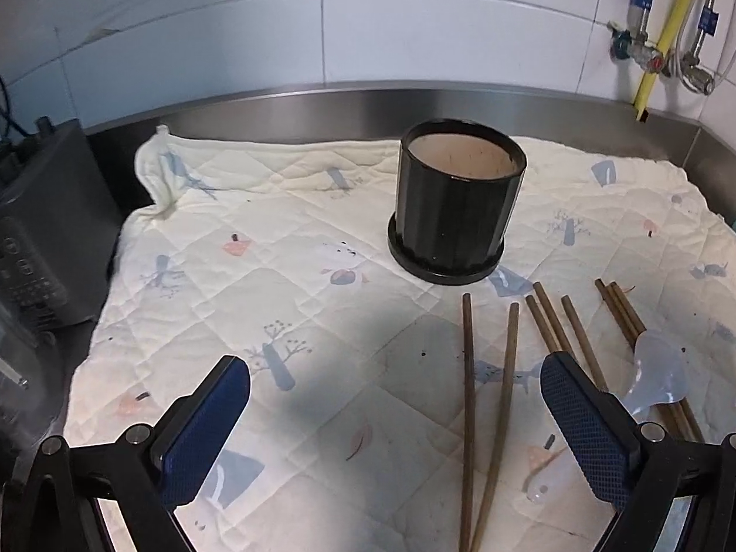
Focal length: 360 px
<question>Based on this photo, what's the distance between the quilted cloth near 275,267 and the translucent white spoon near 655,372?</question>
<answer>36.6 cm.</answer>
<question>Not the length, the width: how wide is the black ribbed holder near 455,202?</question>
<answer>9.6 cm.</answer>
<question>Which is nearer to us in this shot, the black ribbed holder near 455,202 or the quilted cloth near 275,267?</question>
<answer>The black ribbed holder.</answer>
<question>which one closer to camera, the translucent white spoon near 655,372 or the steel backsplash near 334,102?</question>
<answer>The translucent white spoon.</answer>
